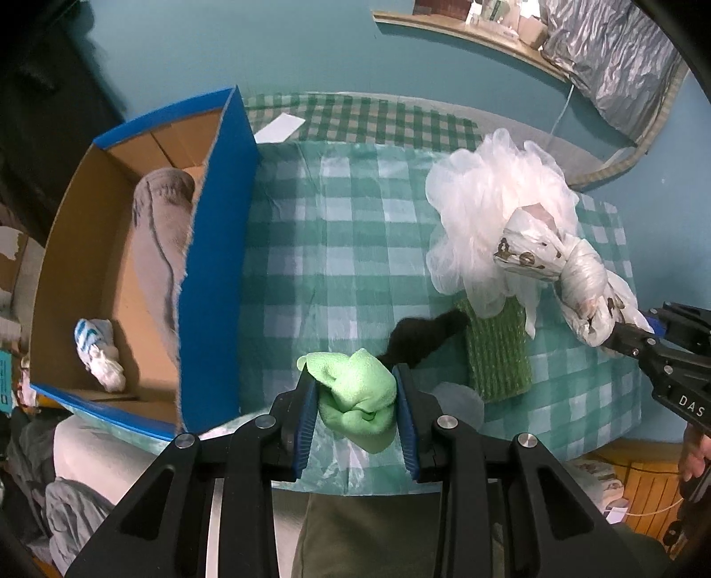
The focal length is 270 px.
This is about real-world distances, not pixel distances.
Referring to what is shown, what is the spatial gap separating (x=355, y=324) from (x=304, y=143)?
232mm

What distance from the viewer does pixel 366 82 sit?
2.201 feet

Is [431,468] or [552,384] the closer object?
[431,468]

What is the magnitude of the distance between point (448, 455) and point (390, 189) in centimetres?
27.6

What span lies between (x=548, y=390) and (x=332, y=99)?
37.29 inches

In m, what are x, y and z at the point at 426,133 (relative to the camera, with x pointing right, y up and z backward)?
(0.233, 0.531, -0.733)

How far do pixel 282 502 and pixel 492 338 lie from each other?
0.587 metres

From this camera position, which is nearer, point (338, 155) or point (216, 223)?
point (216, 223)

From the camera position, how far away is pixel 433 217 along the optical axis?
279 millimetres

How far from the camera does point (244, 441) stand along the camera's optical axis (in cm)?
6.6

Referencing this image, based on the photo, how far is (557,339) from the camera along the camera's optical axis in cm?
24.9

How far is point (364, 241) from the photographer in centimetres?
26.8

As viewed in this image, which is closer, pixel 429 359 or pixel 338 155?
pixel 429 359

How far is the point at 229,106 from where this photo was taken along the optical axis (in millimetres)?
179

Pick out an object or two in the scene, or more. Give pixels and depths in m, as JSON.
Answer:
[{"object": "green cloth", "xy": [358, 399], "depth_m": 0.100}, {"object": "blue box", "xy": [218, 284], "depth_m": 0.192}]

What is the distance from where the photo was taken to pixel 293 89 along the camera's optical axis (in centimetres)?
69.1

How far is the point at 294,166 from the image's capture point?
0.950 feet

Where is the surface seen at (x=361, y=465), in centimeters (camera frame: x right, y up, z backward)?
(0.7, -14.9, -21.3)
